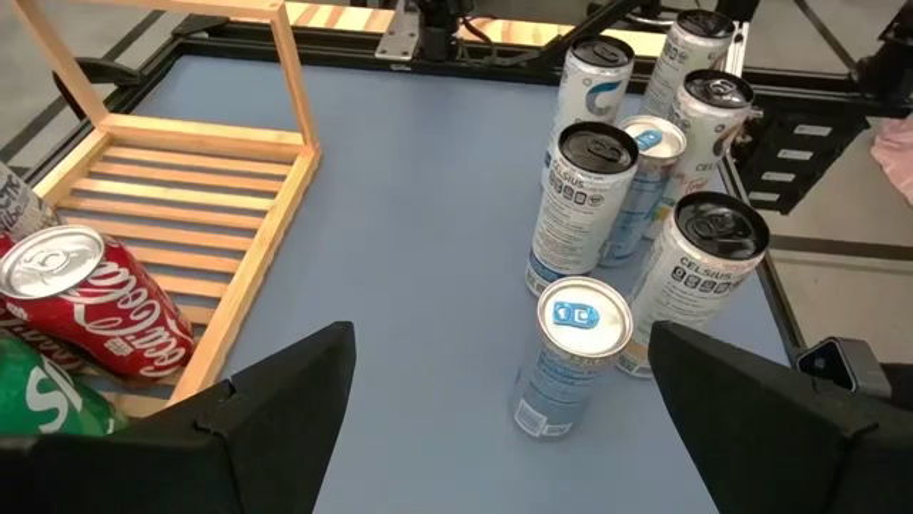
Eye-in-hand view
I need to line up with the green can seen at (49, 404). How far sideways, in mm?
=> About 229 mm left, I think.
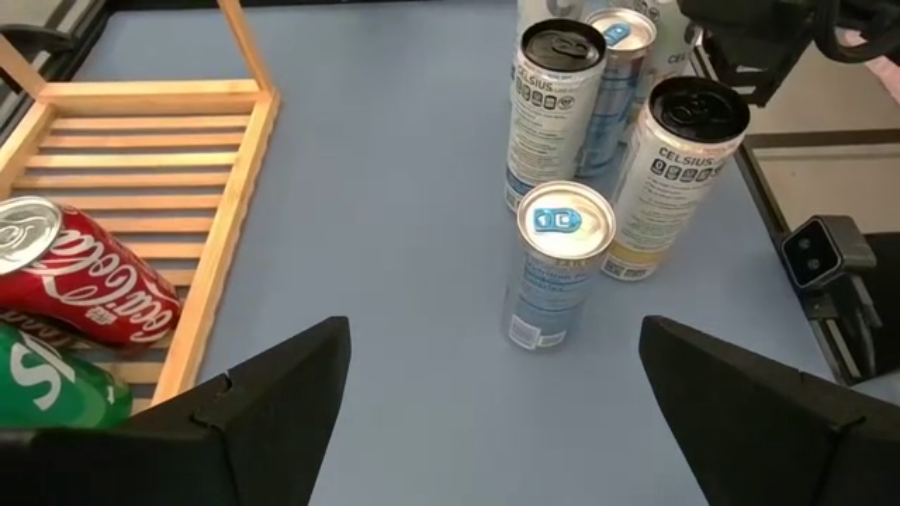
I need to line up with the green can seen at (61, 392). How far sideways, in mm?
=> About 228 mm left, I think.
